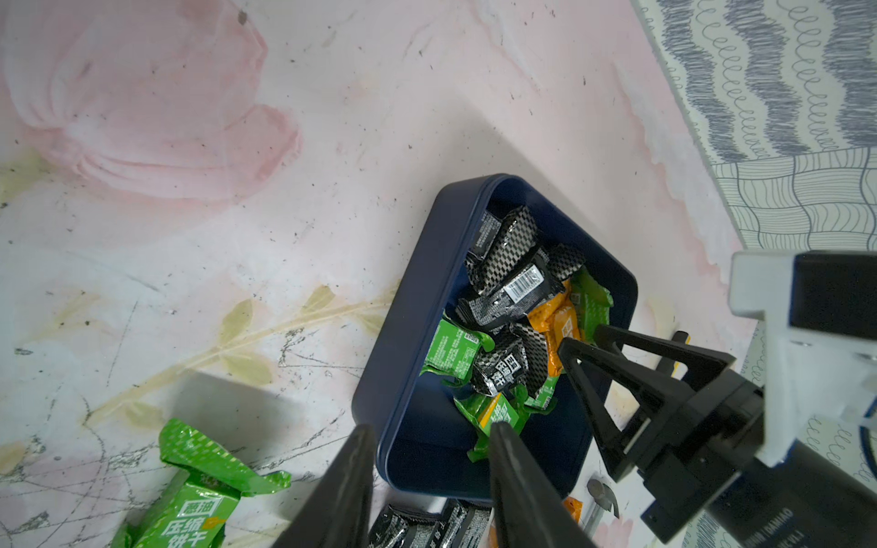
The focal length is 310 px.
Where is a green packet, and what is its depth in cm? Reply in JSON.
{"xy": [589, 295], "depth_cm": 25.6}
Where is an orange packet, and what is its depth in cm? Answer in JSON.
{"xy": [540, 316], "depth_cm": 24.5}
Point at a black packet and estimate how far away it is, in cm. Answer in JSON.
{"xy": [500, 366], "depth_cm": 24.4}
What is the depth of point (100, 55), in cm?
13.7
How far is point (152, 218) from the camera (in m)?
0.152
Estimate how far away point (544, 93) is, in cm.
26.6
